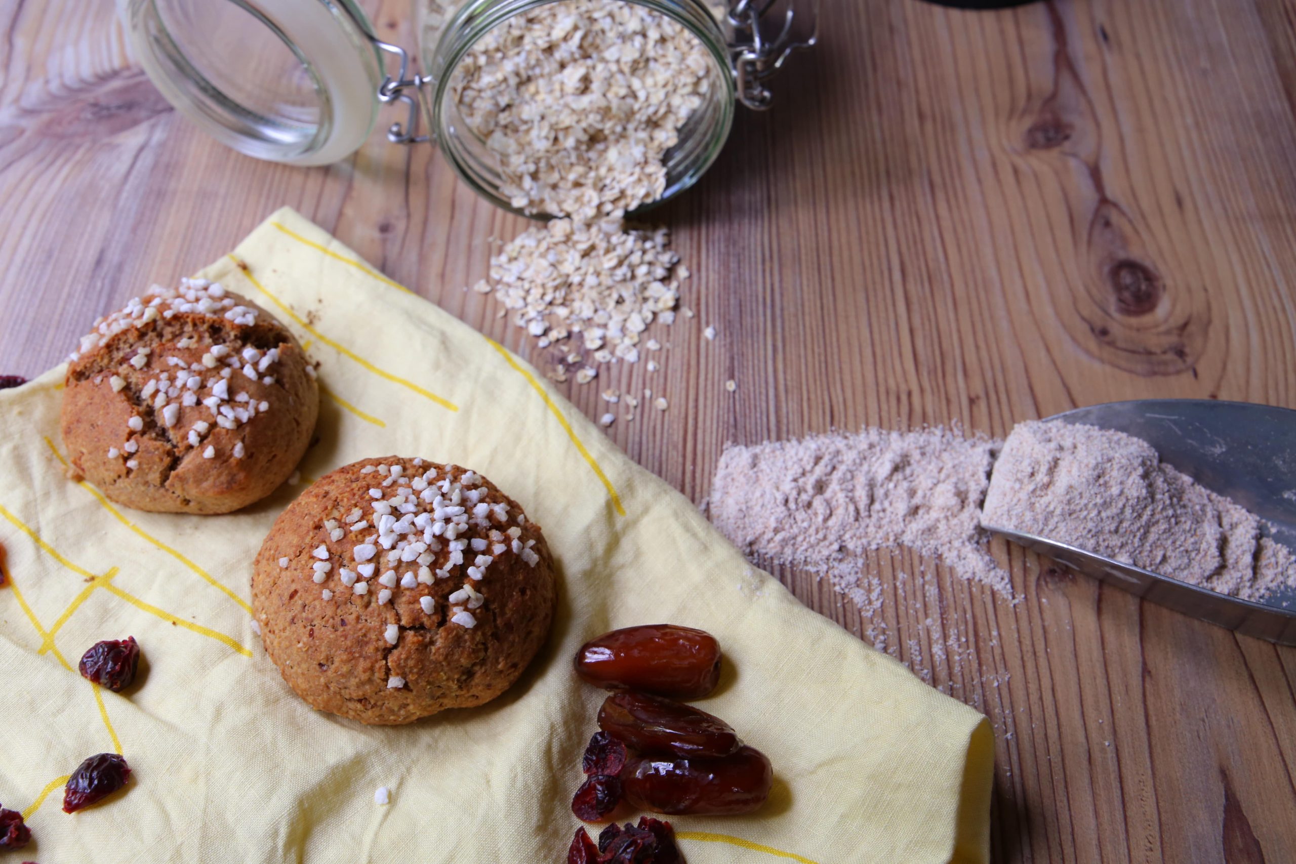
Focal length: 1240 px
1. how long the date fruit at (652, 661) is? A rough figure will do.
39 mm
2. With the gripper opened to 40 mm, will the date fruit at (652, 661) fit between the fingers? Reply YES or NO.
YES
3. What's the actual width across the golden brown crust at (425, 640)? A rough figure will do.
81 mm
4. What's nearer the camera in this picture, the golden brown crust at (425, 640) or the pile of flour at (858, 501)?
the golden brown crust
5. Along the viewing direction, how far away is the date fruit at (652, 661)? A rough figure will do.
338 mm
